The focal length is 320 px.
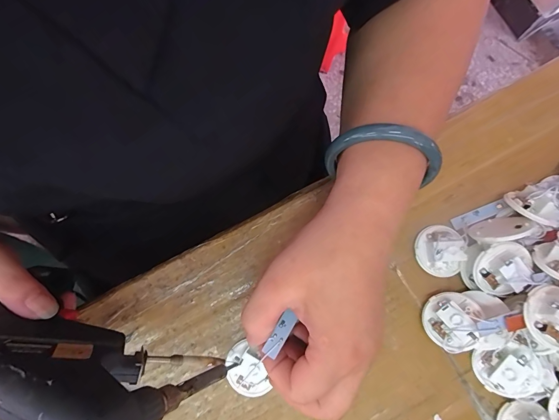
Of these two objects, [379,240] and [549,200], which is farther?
[549,200]

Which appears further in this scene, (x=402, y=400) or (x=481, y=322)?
(x=402, y=400)

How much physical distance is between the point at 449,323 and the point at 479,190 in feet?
0.369

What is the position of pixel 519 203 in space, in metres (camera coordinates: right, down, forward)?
(0.171, -0.004, 0.242)

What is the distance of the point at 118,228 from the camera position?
694 mm

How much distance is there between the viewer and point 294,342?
0.760ft

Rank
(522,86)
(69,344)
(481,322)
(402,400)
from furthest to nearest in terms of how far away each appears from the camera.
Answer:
(522,86) > (402,400) > (481,322) > (69,344)

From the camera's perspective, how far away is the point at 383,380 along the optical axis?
0.235 meters

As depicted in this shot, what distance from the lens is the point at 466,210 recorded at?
10.40 inches

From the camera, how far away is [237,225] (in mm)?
259

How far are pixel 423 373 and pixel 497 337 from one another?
0.055 meters

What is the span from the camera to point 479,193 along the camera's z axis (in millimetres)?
268

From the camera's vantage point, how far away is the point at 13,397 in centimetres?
12.9

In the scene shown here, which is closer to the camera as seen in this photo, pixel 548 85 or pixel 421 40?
pixel 421 40

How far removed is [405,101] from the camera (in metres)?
0.242

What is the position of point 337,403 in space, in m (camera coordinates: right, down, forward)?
(0.033, 0.113, 0.188)

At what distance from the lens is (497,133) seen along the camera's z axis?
0.279 meters

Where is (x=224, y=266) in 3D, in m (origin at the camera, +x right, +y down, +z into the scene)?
(-0.043, 0.044, 0.249)

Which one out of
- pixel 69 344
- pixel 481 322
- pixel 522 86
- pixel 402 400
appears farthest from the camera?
pixel 522 86

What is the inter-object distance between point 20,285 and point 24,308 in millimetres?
14

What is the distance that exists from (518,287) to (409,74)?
159 mm

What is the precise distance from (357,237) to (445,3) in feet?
0.507

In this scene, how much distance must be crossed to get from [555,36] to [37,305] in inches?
64.28
